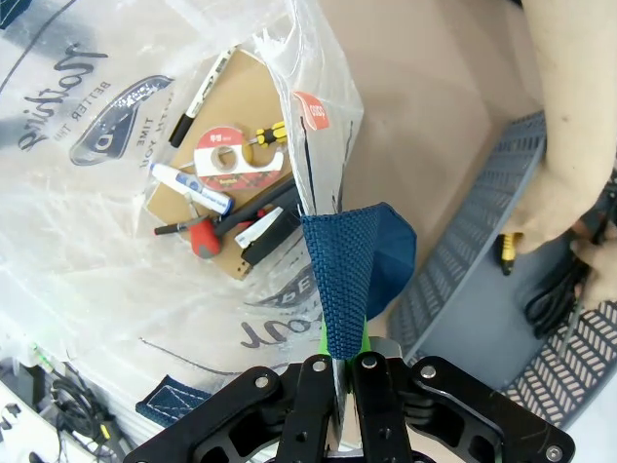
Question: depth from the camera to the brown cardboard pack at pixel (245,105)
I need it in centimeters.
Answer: 35.3cm

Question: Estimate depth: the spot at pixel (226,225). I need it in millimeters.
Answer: 336mm

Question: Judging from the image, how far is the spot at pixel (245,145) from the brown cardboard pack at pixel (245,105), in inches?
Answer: 2.4in

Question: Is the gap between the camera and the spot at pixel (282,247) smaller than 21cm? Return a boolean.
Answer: false

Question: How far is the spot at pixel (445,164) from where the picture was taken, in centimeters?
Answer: 34.0cm

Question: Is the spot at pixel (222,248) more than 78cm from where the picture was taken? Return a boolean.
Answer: false

